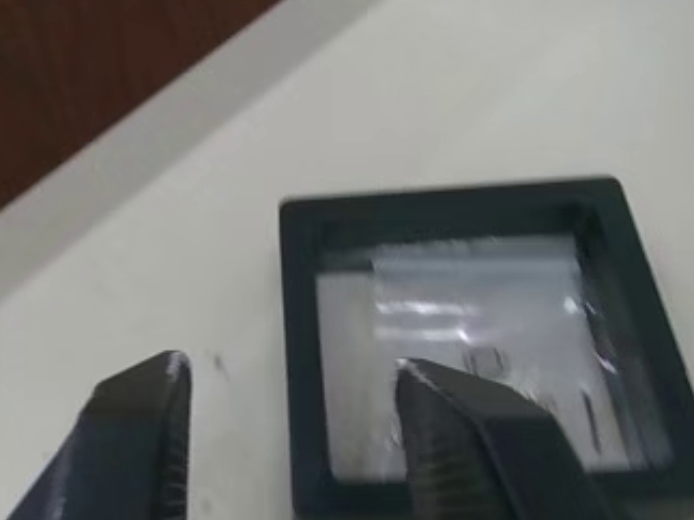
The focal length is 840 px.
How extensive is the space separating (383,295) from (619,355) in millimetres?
47

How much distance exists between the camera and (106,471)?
2.67 inches

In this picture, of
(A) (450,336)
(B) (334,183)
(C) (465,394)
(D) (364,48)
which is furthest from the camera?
(D) (364,48)

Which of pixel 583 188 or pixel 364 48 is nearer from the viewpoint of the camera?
pixel 583 188

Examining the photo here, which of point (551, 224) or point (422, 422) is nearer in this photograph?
point (422, 422)

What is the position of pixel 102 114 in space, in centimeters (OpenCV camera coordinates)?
(-6.1, -3.6, 20.7)

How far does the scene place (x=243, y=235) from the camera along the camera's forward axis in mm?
191

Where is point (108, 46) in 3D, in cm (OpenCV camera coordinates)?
(-5.7, -5.1, 19.7)

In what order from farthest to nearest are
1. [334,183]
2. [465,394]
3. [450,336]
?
[334,183] > [450,336] > [465,394]

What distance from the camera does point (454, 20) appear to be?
0.238m

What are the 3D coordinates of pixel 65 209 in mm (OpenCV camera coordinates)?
(-68, -12, 196)

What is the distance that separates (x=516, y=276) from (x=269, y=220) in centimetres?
5.6

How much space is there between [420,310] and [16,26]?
10.4 cm

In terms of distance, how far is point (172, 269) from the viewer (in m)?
0.185

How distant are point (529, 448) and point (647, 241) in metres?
0.126

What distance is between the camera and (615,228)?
0.563ft

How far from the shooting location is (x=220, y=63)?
228mm

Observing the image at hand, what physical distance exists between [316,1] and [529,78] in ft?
0.211

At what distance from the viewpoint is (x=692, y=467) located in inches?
5.62

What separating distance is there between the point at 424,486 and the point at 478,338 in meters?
0.080

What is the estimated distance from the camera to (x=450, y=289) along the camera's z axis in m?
0.180

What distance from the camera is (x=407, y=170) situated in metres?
0.204
